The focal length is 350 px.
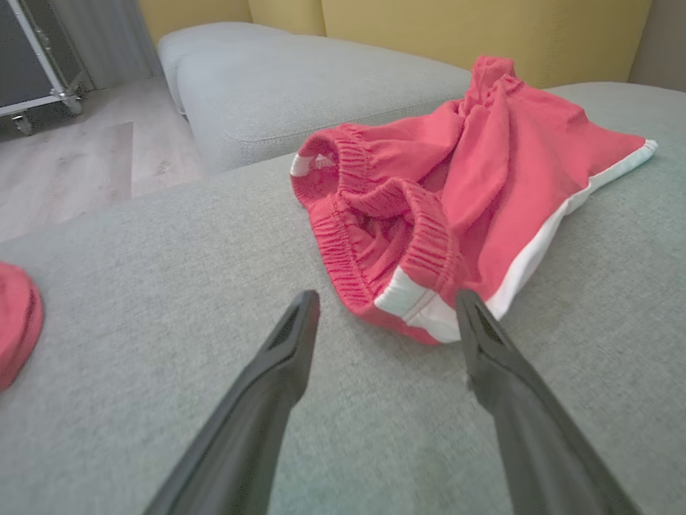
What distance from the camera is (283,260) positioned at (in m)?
0.208

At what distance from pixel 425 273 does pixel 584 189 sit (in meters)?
0.148

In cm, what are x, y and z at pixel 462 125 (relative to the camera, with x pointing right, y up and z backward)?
(8.6, 9.5, -24.7)

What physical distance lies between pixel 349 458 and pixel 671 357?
0.142 meters

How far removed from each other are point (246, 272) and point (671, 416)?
0.680ft

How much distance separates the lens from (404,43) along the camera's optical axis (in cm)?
98.9

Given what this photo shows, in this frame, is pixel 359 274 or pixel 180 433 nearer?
pixel 180 433

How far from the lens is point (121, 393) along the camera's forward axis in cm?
15.4

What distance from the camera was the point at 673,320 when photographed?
0.467 feet

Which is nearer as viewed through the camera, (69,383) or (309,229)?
(69,383)

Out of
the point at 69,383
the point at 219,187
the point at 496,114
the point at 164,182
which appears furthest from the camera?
the point at 164,182

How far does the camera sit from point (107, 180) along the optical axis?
1.368m

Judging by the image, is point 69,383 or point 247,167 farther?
point 247,167

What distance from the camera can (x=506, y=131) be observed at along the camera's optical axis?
0.226 metres

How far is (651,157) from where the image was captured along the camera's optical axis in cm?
25.6

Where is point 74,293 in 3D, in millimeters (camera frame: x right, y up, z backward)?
(-153, -21, -214)

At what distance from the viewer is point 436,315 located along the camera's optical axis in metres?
0.126

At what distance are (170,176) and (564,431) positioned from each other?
147.0 centimetres

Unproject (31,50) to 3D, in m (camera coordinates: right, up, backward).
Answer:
(-1.539, 1.026, -1.862)

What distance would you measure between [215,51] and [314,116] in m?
0.818

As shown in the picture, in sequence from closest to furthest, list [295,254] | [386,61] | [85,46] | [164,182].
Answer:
[295,254] → [386,61] → [164,182] → [85,46]

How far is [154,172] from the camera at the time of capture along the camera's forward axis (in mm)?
1373

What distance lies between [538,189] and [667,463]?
0.133 m
